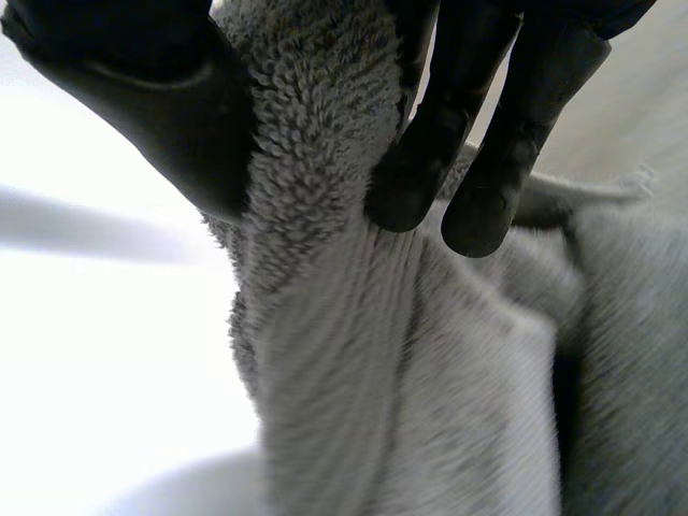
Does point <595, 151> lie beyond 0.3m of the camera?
Yes.
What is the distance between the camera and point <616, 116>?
0.587m.
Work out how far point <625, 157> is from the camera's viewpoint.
0.575m.
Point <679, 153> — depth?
0.539m.
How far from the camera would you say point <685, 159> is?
0.534m.
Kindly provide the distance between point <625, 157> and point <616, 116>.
0.061m.
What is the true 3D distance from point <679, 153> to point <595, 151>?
0.096m.
